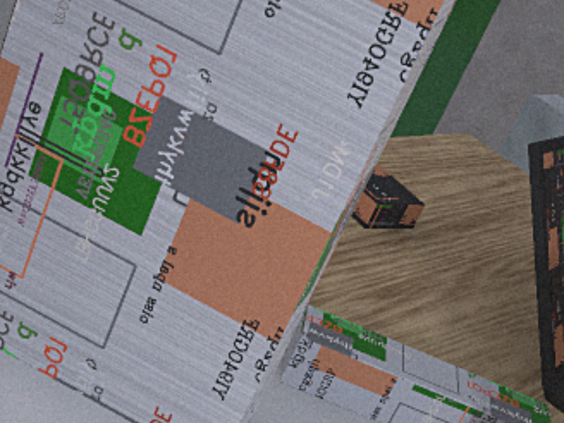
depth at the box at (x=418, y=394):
25.3 inches
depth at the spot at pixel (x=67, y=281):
21.5 inches
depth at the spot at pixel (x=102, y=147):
20.3 inches
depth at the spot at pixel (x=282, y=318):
20.2 inches
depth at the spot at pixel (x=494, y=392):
26.3 inches
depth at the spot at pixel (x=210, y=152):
19.6 inches
